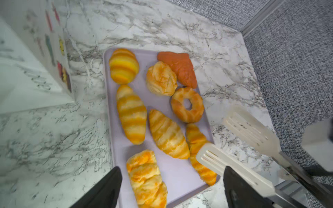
Measured along the approach axis, the fingertips are short of the bread at (x=131, y=115) by 15 centimetres.
Laterally, the bread at (x=131, y=115) lies away from the gripper tips by 8 centimetres left.
